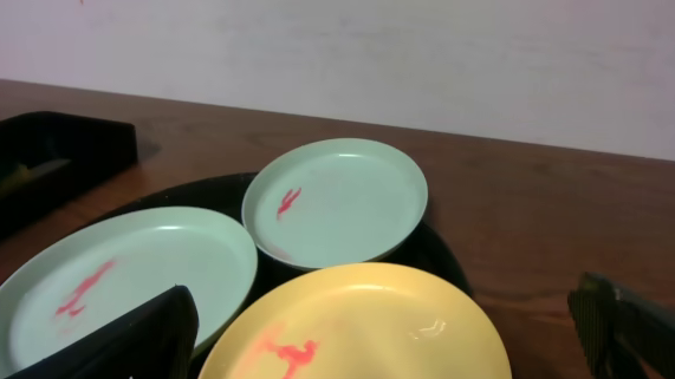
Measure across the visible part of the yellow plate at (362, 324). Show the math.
Physical size ≈ 17.4 cm
Opposite edges: (232, 324), (491, 324)
Size in pixels = 491 − 232 = 259 px
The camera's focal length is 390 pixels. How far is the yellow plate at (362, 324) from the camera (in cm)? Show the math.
Distance = focal length × physical size ÷ size in pixels = 390 × 17.4 ÷ 259 = 26.2 cm
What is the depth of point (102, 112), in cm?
64.8
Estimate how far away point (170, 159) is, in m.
0.508
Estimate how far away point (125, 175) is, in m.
0.469
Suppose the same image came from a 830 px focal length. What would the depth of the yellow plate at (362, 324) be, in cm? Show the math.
Distance = focal length × physical size ÷ size in pixels = 830 × 17.4 ÷ 259 = 55.8 cm
